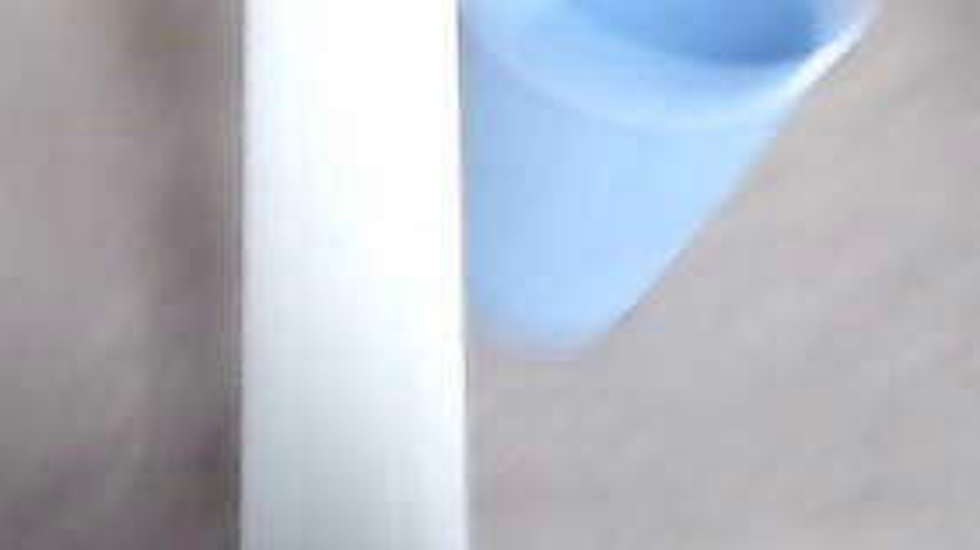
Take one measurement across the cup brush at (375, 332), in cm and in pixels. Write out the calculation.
Actual size ≈ 1.7 cm
Opposite edges: (243, 332), (463, 332)
Apparent size = 463 - 243 = 220 px
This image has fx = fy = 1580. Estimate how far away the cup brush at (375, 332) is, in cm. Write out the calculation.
Distance = focal length * actual size / apparent size = 1580 * 1.7 / 220 = 12.2 cm
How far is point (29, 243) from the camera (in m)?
0.393
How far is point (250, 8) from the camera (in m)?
0.124
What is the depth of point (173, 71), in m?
0.433
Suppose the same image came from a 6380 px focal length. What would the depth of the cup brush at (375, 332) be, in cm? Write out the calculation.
Distance = focal length * actual size / apparent size = 6380 * 1.7 / 220 = 49.3 cm
